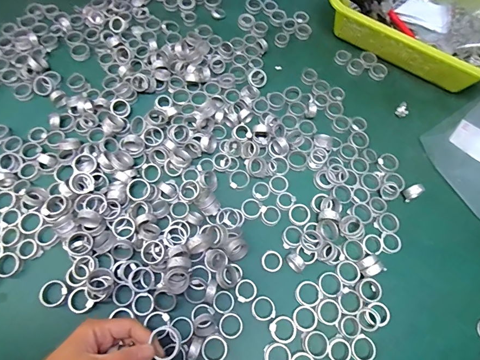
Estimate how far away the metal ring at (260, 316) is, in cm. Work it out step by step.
Edges: (263, 296), (263, 321)
Actual span ≈ 2.8 cm
Span in the image = 321 − 296 = 25 px
Focal length ≈ 330 px
Depth = focal length × actual span ÷ span in the image = 330 × 2.8 ÷ 25 = 37.0 cm
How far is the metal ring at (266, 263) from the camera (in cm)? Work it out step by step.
Edges: (260, 261), (283, 261)
Actual span ≈ 2.6 cm
Span in the image = 283 − 260 = 23 px
Depth = focal length × actual span ÷ span in the image = 330 × 2.6 ÷ 23 = 37.3 cm
